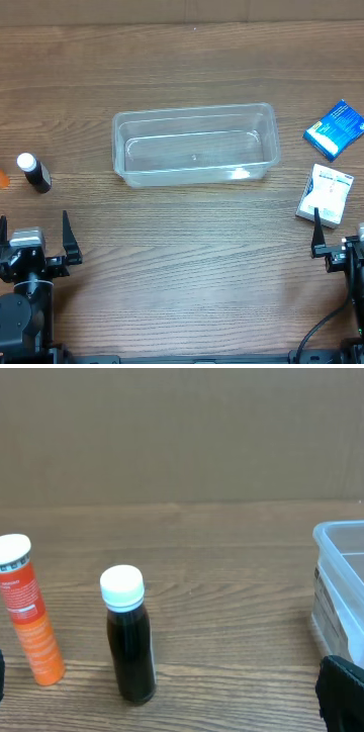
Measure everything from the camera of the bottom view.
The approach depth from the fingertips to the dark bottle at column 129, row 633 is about 10.9 centimeters.
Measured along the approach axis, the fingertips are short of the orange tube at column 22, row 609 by 12.7 centimeters.
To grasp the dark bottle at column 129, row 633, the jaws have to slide left.
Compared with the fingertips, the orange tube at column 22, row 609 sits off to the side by 10.1 centimeters left.
